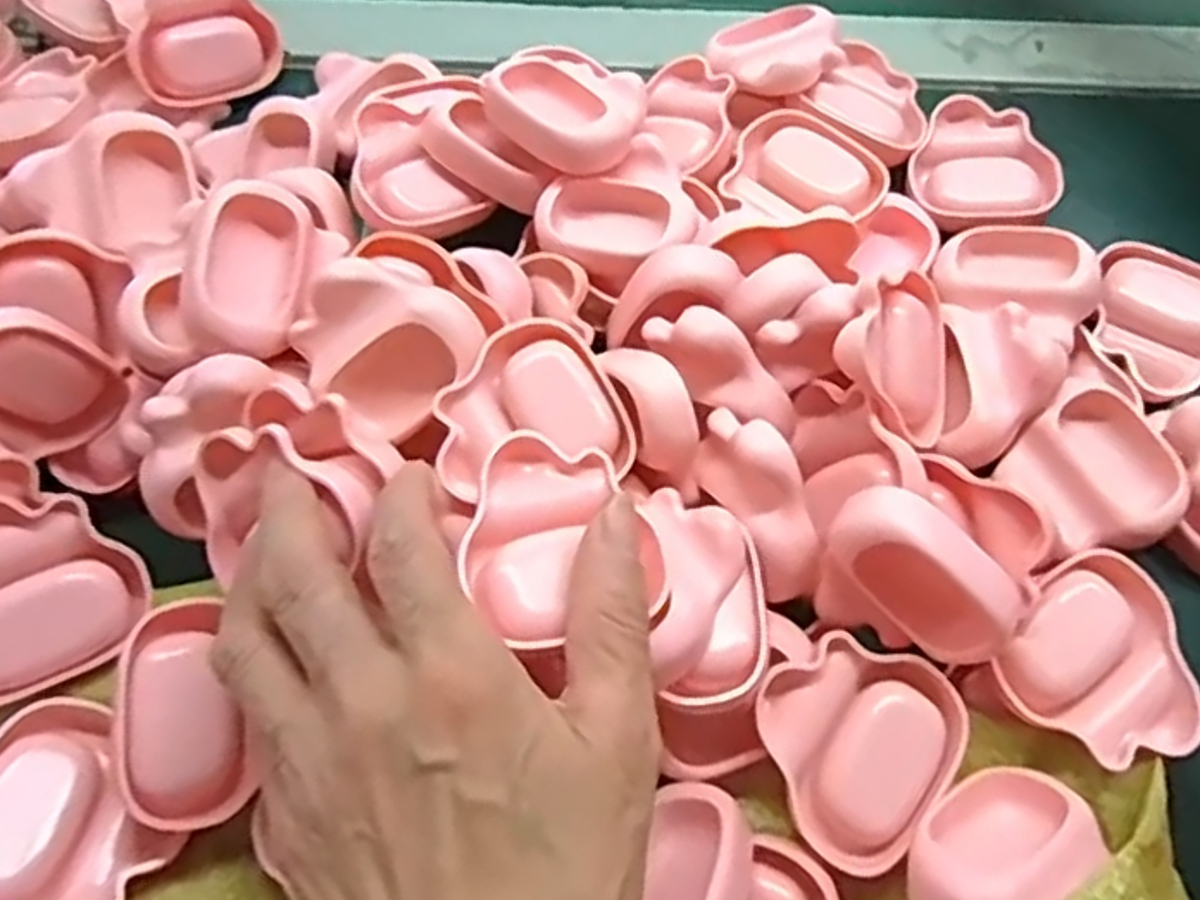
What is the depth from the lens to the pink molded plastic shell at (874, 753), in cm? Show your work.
Edge pixels: (924, 659), (807, 844)
True size across the line of sight ≈ 6.8 cm
Size in the image = sqrt((924 - 807)^2 + (844 - 659)^2) = 219 px
Focal length ≈ 970 px
Distance = focal length * true size / size in the image = 970 * 6.8 / 219 = 30.1 cm
